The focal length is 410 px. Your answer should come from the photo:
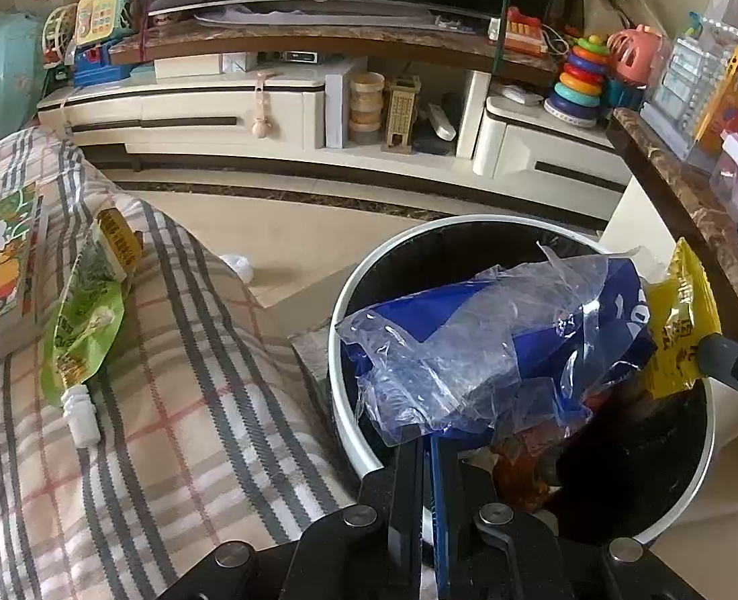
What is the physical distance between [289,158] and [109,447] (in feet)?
3.412

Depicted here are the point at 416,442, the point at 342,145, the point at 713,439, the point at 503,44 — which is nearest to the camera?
the point at 416,442

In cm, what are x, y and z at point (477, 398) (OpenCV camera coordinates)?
(2.6, 2.4, 9.7)

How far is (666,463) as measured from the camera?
157 mm

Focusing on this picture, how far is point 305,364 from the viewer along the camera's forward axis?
248 mm

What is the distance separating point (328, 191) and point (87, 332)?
3.259ft

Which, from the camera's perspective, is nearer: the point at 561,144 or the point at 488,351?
the point at 488,351

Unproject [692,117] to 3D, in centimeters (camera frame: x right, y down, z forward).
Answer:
(48.9, -30.2, 45.2)

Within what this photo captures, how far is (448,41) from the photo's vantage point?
84.5 centimetres

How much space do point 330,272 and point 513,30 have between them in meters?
0.734

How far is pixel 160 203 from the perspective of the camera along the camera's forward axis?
1098 mm

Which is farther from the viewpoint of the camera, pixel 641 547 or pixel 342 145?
pixel 342 145

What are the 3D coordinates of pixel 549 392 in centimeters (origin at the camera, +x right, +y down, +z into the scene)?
(4.7, 2.4, 9.8)

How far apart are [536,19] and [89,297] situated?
1.088 metres

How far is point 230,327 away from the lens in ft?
0.695

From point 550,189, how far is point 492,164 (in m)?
0.170

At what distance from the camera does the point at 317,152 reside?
1.063m

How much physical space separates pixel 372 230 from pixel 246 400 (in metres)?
0.885

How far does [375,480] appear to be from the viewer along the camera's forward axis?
9.1 cm

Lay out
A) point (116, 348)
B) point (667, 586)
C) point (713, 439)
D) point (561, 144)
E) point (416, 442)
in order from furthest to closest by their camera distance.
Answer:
1. point (561, 144)
2. point (116, 348)
3. point (713, 439)
4. point (416, 442)
5. point (667, 586)

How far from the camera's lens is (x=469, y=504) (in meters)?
0.078

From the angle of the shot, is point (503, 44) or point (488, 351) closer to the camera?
point (488, 351)

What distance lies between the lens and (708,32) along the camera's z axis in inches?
15.30
